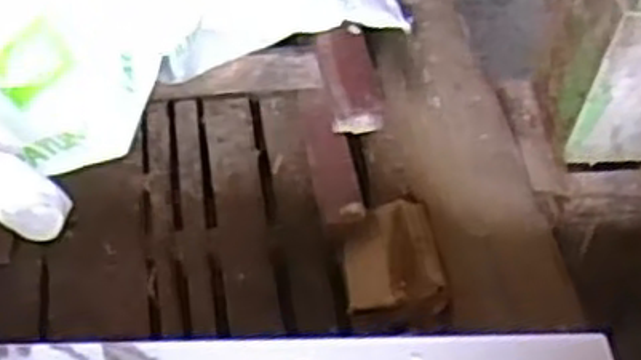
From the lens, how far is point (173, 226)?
1.273m

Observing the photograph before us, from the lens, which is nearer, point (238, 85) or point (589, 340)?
point (589, 340)

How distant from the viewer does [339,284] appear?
1251mm

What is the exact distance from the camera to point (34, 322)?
3.853 feet

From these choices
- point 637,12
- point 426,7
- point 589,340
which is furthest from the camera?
point 426,7

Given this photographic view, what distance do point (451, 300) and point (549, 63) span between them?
0.292 metres

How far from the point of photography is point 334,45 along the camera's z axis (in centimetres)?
113.3

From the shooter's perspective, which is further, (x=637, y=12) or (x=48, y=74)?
(x=48, y=74)

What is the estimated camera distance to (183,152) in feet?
4.428

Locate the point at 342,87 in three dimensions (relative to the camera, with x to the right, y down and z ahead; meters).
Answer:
(0.023, -0.097, 1.095)

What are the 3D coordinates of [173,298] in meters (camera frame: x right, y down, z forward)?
(-0.170, 0.136, 1.205)

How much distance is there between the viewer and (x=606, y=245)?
1119mm

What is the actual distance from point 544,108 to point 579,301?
0.209m

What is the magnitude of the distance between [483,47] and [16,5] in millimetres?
1143

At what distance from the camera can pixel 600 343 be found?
2.500 feet

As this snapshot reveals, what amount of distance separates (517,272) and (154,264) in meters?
0.420

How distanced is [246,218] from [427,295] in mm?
243

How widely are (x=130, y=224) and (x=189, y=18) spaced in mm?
304

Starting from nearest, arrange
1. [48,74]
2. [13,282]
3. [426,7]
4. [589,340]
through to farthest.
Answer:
[589,340] → [48,74] → [13,282] → [426,7]

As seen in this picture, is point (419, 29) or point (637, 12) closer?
point (637, 12)

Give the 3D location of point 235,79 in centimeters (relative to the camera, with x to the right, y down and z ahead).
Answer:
(-10.3, -12.2, 125.4)

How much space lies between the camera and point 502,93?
1188mm

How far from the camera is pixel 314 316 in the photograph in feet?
4.014
